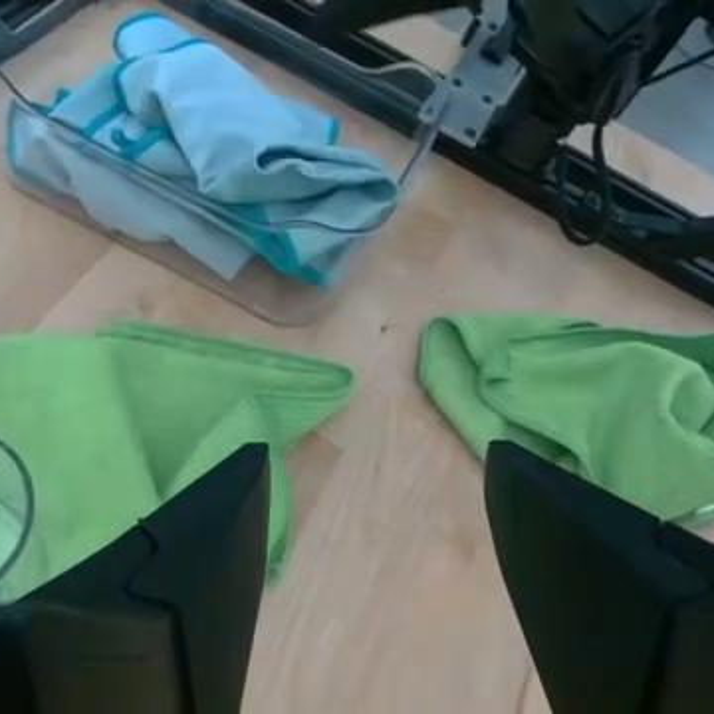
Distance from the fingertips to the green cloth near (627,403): 33 cm.
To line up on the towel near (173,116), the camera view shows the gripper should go up.
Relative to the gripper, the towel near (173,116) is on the left.
